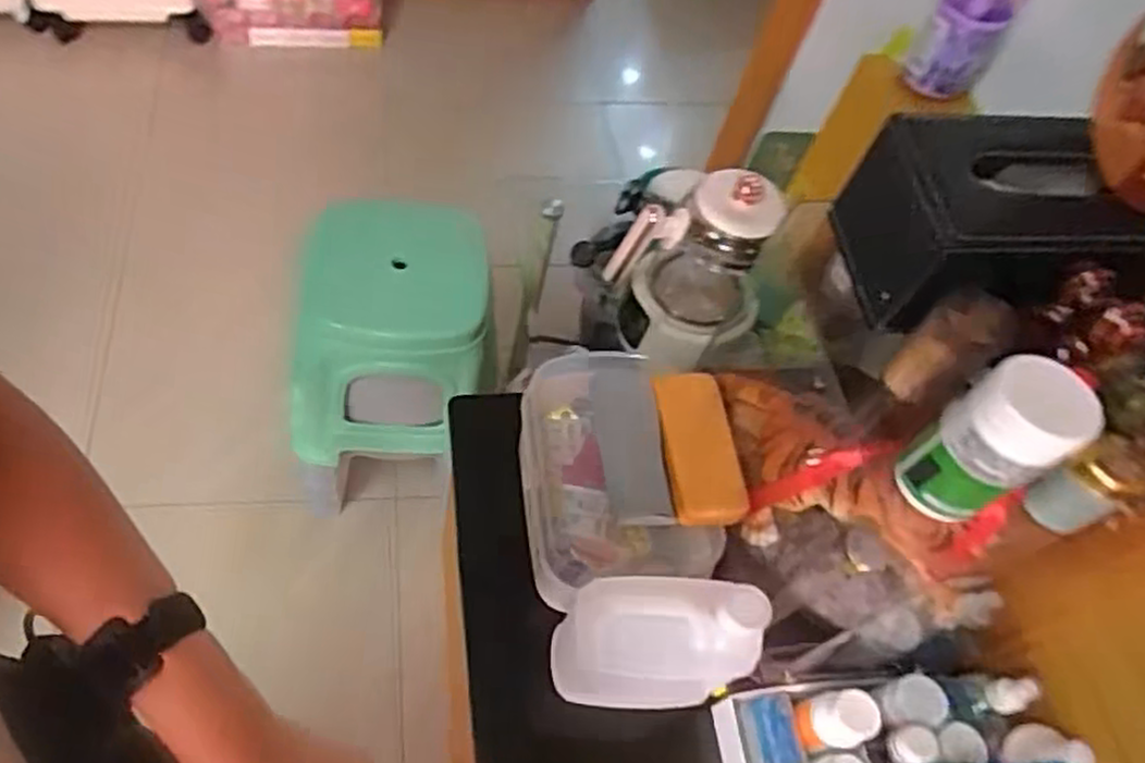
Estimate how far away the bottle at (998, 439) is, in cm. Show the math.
Edges: (900, 495), (1084, 379)
Actual size ≈ 14.3 cm
Size in pixels = √((1084 - 900)² + (495 - 379)²) = 218 px
Focal length ≈ 800 px
Depth = focal length × actual size / size in pixels = 800 × 14.3 / 218 = 52.5 cm
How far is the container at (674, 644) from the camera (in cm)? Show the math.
Edges: (550, 644), (763, 644)
Actual size ≈ 19.5 cm
Size in pixels = 763 - 550 = 213 px
Depth = focal length × actual size / size in pixels = 800 × 19.5 / 213 = 73.2 cm
